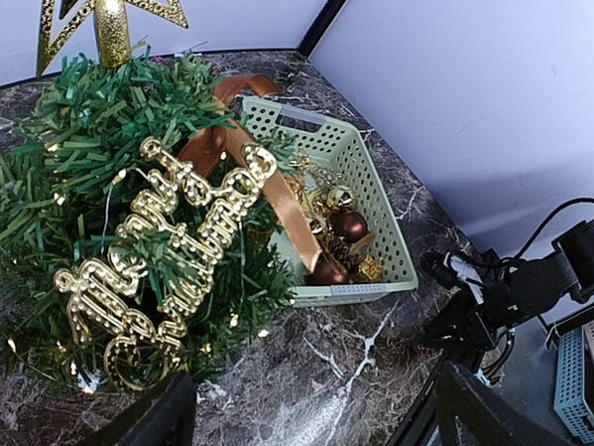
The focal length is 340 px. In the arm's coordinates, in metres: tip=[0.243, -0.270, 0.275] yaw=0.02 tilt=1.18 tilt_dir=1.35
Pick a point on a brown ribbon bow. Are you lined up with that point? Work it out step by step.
Brown ribbon bow: at (203, 150)
Where the gripper would land if lowered vertically: (178, 420)
Offset right in the picture: about -0.049 m (measured parallel to the ground, though from here the point appears right of the landing spot)
Offset up in the picture: about 0.072 m
Picture right, in the arm's axes = (cos(yaw), sin(yaw)) = (cos(0.02), sin(0.02)) = (1.000, 0.020)
Picture up, in the arm's axes = (-sin(yaw), cos(yaw)) = (-0.020, 1.000)
Move = offset right * picture right + offset up * picture up = -0.049 * (1.000, 0.020) + 0.072 * (-0.020, 1.000) = (-0.050, 0.071) m
Goal = tip + move = (0.243, -0.270) + (-0.050, 0.071) = (0.193, -0.199) m
Length of the move = sqrt((-0.050)^2 + 0.071^2) = 0.087 m
Lined up (within 0.02 m)? 0.087 >= 0.02, so no
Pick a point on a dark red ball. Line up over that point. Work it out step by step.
Dark red ball: at (351, 226)
Where the gripper would land if lowered vertically: (178, 420)
Offset right in the picture: about 0.190 m
Offset up in the picture: about 0.274 m
Picture right, in the arm's axes = (cos(yaw), sin(yaw)) = (cos(0.02), sin(0.02)) = (1.000, 0.020)
Picture up, in the arm's axes = (-sin(yaw), cos(yaw)) = (-0.020, 1.000)
Move = offset right * picture right + offset up * picture up = 0.190 * (1.000, 0.020) + 0.274 * (-0.020, 1.000) = (0.185, 0.278) m
Goal = tip + move = (0.243, -0.270) + (0.185, 0.278) = (0.428, 0.008) m
Length of the move = sqrt(0.185^2 + 0.278^2) = 0.334 m
Already lined up (within 0.02 m)? 0.334 >= 0.02, so no
